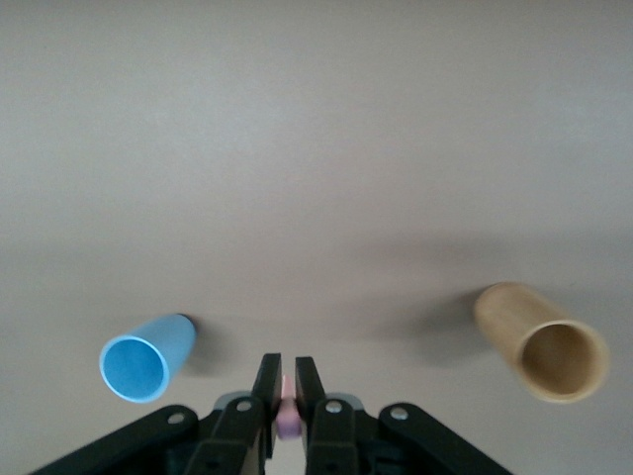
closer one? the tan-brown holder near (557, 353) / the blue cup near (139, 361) tan-brown holder
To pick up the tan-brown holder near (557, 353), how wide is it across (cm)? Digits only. 6.9
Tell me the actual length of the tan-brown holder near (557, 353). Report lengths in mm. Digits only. 144
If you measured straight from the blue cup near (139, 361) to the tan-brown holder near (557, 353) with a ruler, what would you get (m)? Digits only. 0.479
